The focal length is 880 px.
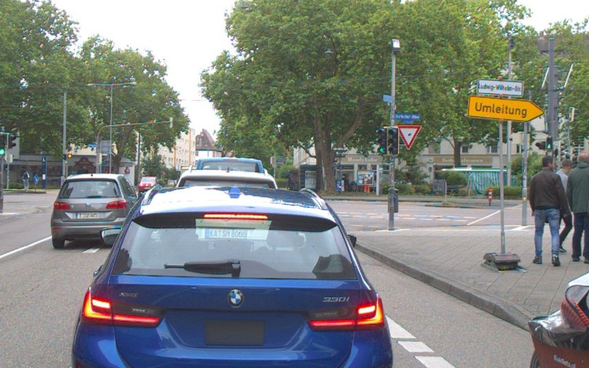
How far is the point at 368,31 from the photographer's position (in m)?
67.9

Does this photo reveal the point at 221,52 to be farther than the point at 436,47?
Yes

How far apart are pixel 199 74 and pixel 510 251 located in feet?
193

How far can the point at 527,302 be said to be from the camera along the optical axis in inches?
427

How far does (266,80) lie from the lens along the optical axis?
2750 inches

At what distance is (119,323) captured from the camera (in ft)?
14.4

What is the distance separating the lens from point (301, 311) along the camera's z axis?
171 inches

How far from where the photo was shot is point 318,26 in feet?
231

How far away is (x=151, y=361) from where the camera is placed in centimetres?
429

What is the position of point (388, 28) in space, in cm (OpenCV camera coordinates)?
(718, -1142, 6815)

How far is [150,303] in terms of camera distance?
4291mm

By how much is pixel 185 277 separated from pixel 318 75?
73.6 metres

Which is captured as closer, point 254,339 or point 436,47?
point 254,339

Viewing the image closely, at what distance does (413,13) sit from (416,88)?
6013 mm

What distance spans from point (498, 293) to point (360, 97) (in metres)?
59.5

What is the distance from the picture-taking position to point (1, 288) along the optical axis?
12.0m

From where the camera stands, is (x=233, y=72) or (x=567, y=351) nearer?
(x=567, y=351)

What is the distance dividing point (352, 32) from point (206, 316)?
64519 millimetres

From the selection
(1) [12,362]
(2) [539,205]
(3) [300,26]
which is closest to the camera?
(1) [12,362]

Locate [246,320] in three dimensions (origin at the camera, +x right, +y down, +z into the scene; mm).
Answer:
(-241, 655, 4422)

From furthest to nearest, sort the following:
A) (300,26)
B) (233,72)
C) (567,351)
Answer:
(233,72), (300,26), (567,351)

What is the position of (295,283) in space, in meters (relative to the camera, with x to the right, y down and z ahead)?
(0.01, 0.46, 4.31)

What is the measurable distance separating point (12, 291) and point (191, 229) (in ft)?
21.5
